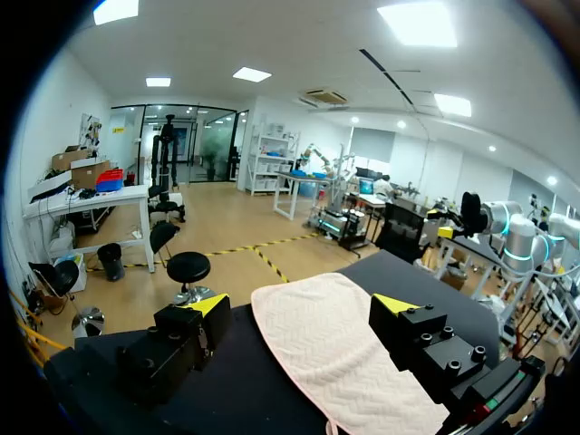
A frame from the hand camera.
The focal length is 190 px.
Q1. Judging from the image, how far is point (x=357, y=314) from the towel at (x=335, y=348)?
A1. 128 millimetres

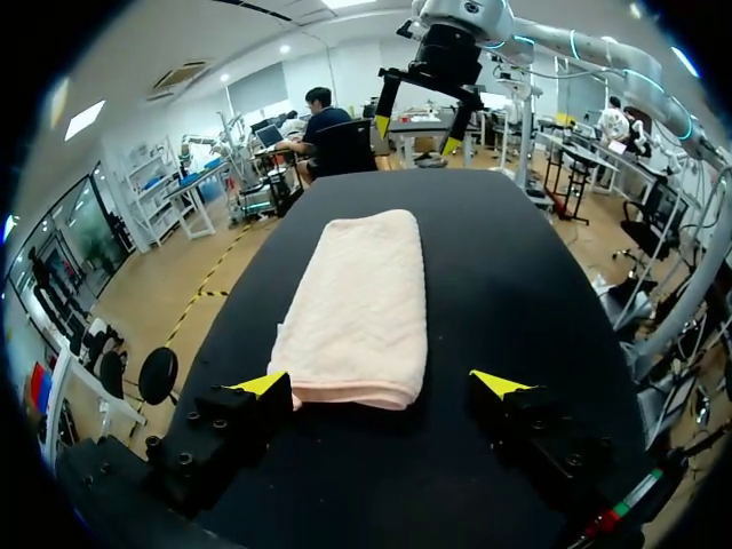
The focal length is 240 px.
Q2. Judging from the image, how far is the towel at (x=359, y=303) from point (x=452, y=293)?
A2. 138 millimetres

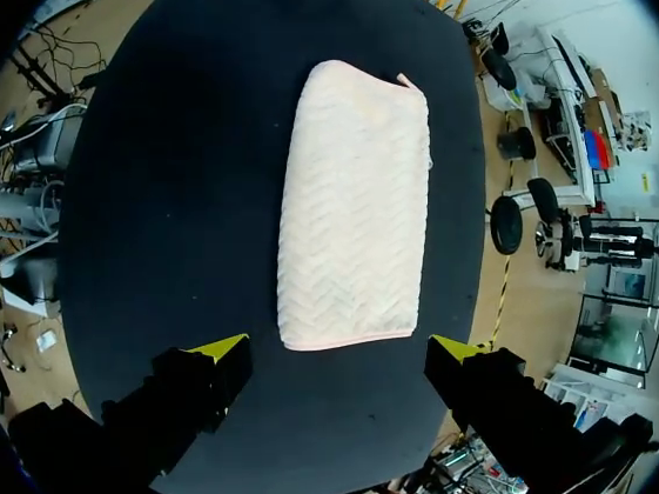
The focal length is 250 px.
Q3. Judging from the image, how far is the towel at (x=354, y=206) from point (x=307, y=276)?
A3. 95 millimetres

